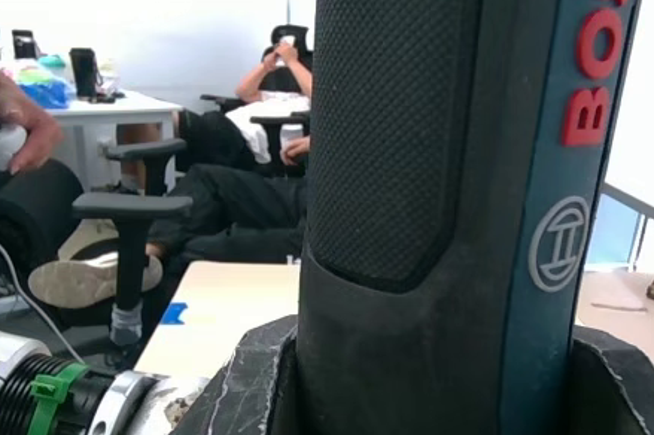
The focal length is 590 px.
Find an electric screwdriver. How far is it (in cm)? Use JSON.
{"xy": [474, 33], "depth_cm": 5.5}
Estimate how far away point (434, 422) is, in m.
0.068
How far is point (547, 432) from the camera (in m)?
0.075
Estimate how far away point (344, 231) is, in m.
0.066
